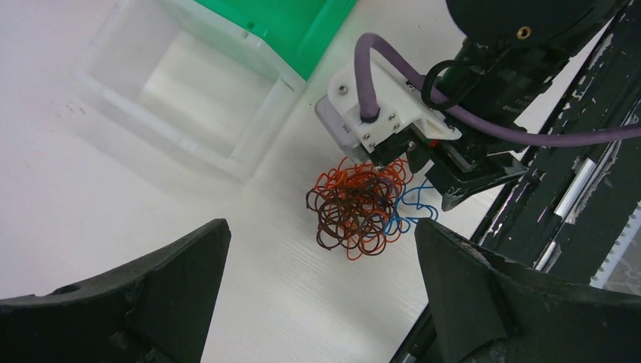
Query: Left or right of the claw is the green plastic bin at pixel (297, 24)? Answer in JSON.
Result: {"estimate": "left"}
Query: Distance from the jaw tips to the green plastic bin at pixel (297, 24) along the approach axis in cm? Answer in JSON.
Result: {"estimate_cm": 29.3}
